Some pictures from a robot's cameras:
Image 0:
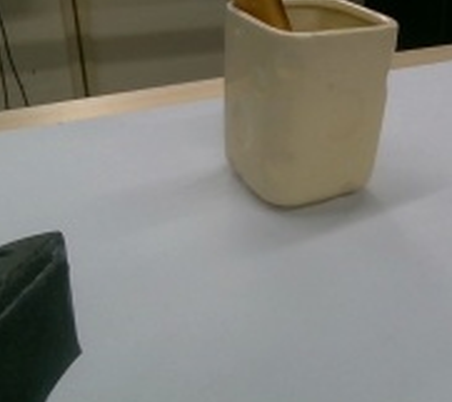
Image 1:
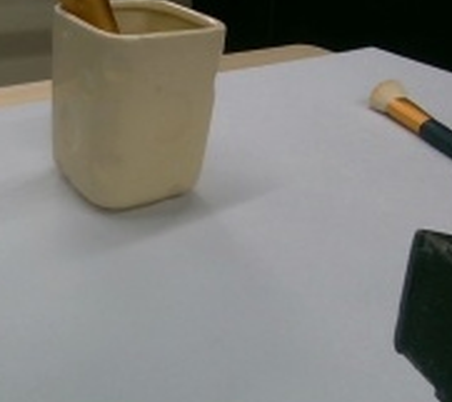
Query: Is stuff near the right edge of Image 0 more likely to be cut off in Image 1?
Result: no
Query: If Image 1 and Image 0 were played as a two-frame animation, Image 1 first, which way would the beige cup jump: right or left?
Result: right
